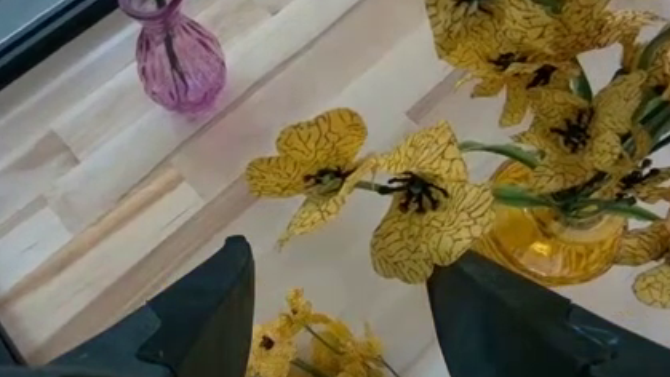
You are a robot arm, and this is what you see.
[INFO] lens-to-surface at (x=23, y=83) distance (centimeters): 38.1
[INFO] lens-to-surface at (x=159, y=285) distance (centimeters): 33.3
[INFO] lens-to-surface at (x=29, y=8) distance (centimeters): 142.5
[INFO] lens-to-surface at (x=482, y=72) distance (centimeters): 11.7
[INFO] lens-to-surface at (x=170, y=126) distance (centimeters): 37.2
